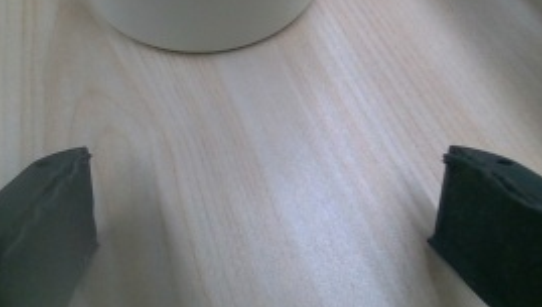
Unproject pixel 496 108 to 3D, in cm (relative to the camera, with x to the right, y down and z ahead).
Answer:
(6.3, -1.3, 12.9)

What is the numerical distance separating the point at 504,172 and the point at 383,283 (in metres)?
0.038

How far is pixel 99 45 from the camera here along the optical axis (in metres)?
0.128

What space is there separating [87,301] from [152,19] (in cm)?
7.5

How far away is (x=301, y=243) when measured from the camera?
0.105 metres

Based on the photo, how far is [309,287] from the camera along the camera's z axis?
101 millimetres

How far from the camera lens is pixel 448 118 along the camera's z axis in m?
0.126

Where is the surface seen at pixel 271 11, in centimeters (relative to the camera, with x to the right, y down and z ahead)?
(0.0, -4.0, 12.4)

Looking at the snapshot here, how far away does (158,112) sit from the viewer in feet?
0.391

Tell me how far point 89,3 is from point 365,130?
0.095 meters

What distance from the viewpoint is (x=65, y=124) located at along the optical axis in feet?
0.377

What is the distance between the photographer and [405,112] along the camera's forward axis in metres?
0.126

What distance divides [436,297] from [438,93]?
0.057 m

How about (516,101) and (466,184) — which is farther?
(516,101)

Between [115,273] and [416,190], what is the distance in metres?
0.076

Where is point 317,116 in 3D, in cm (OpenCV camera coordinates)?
(1.2, -1.0, 12.3)

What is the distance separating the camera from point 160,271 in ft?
0.326

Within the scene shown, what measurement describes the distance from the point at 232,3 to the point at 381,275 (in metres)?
0.077

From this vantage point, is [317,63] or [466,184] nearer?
[466,184]

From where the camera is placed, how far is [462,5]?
0.147 meters

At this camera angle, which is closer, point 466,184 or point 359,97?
point 466,184
